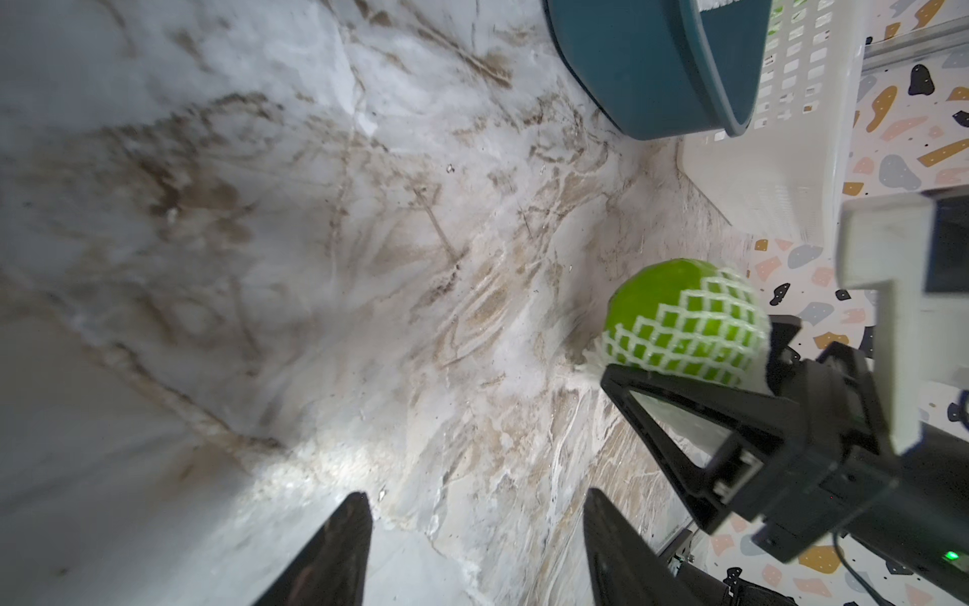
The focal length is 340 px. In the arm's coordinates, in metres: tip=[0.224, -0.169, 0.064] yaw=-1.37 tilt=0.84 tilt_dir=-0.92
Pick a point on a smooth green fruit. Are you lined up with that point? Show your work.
Smooth green fruit: pixel (656, 294)
Going straight down, the gripper lands at: (383, 441)
Gap right in the picture ≈ 0.124 m
Gap up in the picture ≈ 0.049 m
Picture right, in the arm's axes = (cos(yaw), sin(yaw)) = (cos(-1.37), sin(-1.37)) = (0.199, -0.980)
Picture up, in the arm's axes = (-sin(yaw), cos(yaw)) = (0.980, 0.199)
Move = gap right · picture right + gap up · picture up = 0.124 · (0.199, -0.980) + 0.049 · (0.980, 0.199) = (0.073, -0.112) m
Goal = tip + move = (0.224, -0.169) + (0.073, -0.112) = (0.297, -0.281) m
Length of the move = √(0.073² + (-0.112)²) = 0.134 m
Lined up (within 0.02 m)? 0.134 ≥ 0.02, so no
